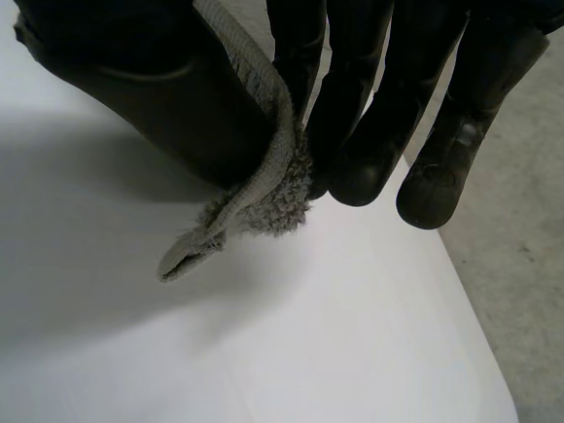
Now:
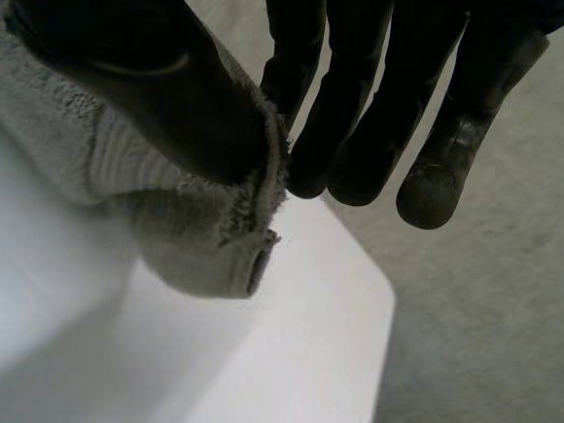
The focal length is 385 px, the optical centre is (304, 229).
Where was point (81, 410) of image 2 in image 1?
out of view
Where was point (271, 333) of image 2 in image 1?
out of view
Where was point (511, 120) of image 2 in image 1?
out of view
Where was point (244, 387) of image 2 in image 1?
out of view
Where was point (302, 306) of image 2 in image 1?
[456, 413]
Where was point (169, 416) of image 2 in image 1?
out of view
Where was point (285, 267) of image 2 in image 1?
[439, 349]
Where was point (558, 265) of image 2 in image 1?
out of view
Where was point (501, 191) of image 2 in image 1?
out of view
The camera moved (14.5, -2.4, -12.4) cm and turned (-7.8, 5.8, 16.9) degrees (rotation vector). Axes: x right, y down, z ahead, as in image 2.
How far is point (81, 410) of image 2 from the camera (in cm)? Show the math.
Match in image 1: out of view, so can't triangulate
Estimated depth ~ 26.5 cm
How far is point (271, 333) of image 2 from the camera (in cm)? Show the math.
Match in image 1: out of view, so can't triangulate
Estimated depth ~ 43.9 cm
